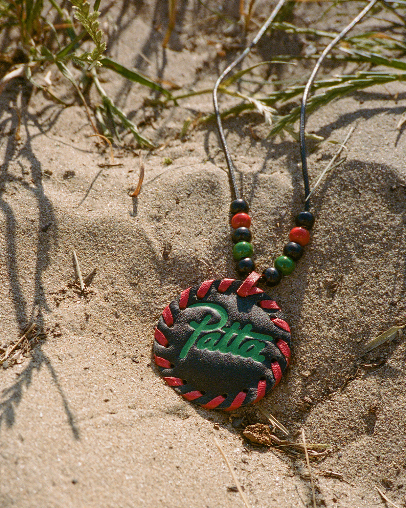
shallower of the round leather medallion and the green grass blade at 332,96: round leather medallion
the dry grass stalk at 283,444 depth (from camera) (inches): 9.9
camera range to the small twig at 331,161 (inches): 12.0
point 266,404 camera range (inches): 10.4
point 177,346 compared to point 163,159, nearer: point 177,346
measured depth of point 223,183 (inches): 12.1
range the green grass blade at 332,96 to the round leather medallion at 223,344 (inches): 5.9
